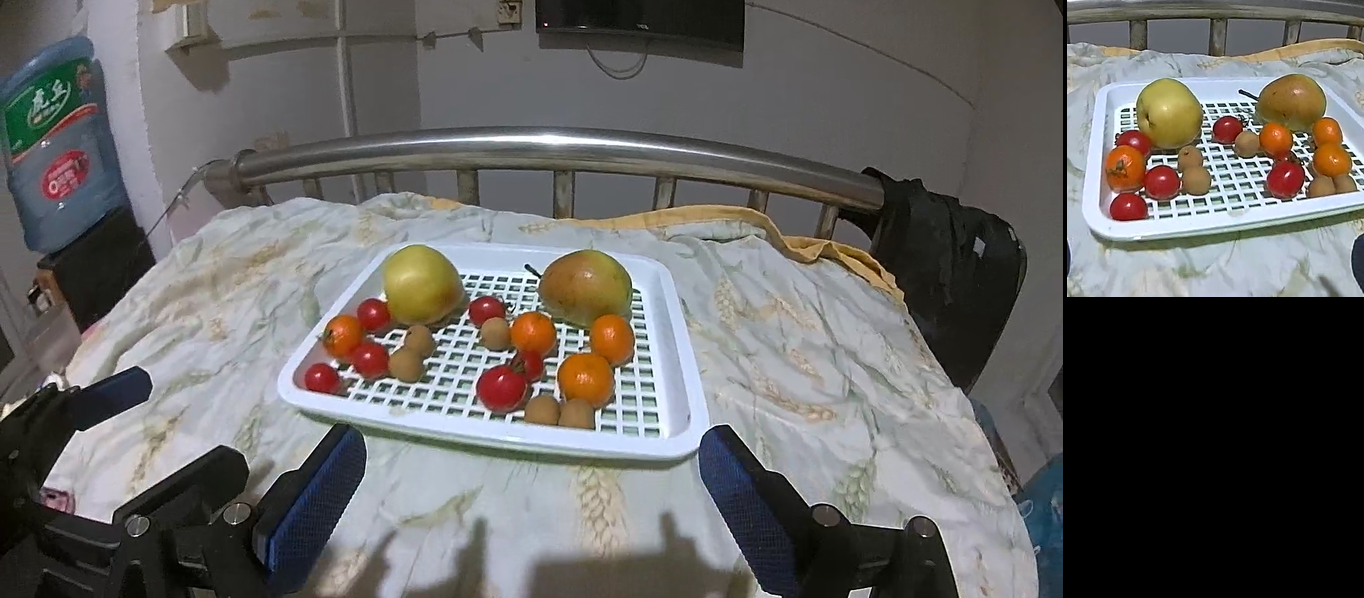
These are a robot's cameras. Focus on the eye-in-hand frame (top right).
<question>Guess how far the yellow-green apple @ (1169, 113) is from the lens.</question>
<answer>Looks like 32.2 cm.</answer>
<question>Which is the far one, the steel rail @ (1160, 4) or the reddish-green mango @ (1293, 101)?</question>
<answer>The steel rail, by depth.</answer>
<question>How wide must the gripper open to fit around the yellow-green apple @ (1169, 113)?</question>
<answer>About 6.2 cm.</answer>
